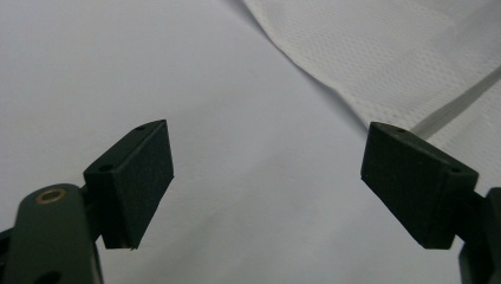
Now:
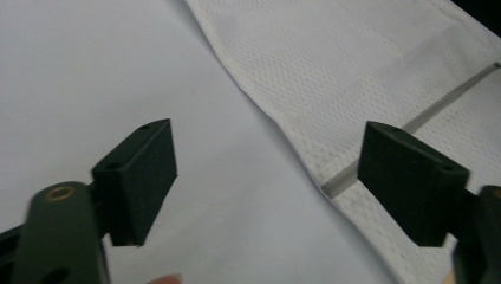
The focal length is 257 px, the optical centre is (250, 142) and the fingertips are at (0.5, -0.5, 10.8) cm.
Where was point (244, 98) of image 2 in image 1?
[300, 74]
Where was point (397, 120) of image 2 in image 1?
[459, 85]
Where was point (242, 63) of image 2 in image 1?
[294, 42]
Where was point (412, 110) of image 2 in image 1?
[474, 75]
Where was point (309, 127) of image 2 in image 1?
[368, 94]
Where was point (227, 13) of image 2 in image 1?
[275, 1]
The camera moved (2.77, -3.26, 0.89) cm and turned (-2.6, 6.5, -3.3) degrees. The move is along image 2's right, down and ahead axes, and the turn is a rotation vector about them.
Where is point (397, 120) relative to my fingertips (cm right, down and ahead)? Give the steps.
Same point in image 1: (459, 85)
Lens distortion: small
With the camera's turn undone = (459, 85) rotated by (2.6, -6.5, 3.3) degrees = (419, 88)
Disparity in y = 88 - 120 = -32 px
Pixels from centre = 88 - 142 = -54 px
Depth = (focal length * move down - pixels from centre * move ahead) / disparity = (257 * (-3.26) - (-54) * 0.89) / (-32) = (-837.82 - (-48.06)) / (-32) = -789.76 / (-32) = 24.7 cm
Right of the camera = (x - centre x) * depth / focal length = (397 - 250) * 24.7 / 257 = 14.1 cm
Down from the camera = (y - centre y) * depth / focal length = (120 - 142) * 24.7 / 257 = -2.1 cm
Offset = (right, down, depth) - fingertips = (14.1, -2.1, 24.7) - (0.5, -0.5, 10.8) = (13.6, -1.6, 13.9) cm
If I closed now, would that point be between the fingertips? no
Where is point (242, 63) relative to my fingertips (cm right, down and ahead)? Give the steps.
Same point in image 1: (294, 42)
Lens distortion: small
With the camera's turn undone = (294, 42) rotated by (2.6, -6.5, 3.3) degrees = (271, 32)
Disparity in y = 32 - 63 = -31 px
Pixels from centre = 32 - 142 = -110 px
Depth = (focal length * move down - pixels from centre * move ahead) / disparity = (257 * (-3.26) - (-110) * 0.89) / (-31) = (-837.82 - (-97.9)) / (-31) = -739.92 / (-31) = 23.9 cm
Right of the camera = (x - centre x) * depth / focal length = (242 - 250) * 23.9 / 257 = -0.7 cm
Down from the camera = (y - centre y) * depth / focal length = (63 - 142) * 23.9 / 257 = -7.3 cm
Offset = (right, down, depth) - fingertips = (-0.7, -7.3, 23.9) - (0.5, -0.5, 10.8) = (-1.2, -6.8, 13.1) cm
If I closed now, would that point be between the fingertips? no
